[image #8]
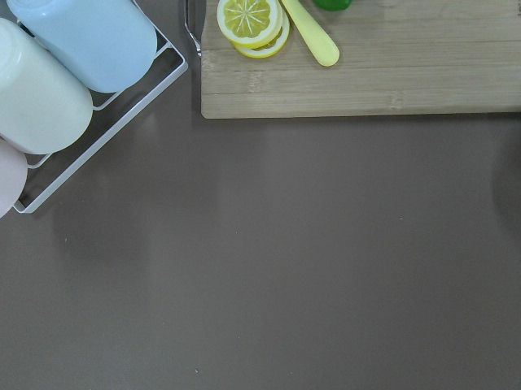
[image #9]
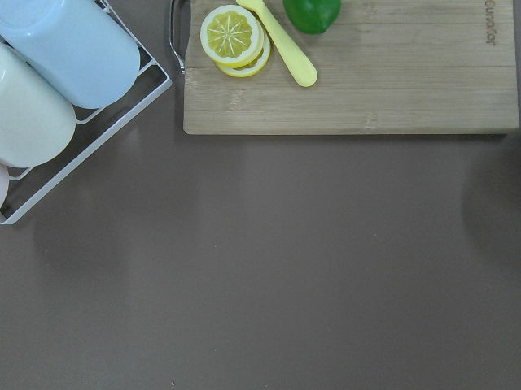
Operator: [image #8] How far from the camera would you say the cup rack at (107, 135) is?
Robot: 37.7 cm
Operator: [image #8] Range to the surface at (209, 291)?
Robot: 37.1 cm
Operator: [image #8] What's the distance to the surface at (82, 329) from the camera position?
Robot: 37.7 cm
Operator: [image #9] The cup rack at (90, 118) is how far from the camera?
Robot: 38.8 cm
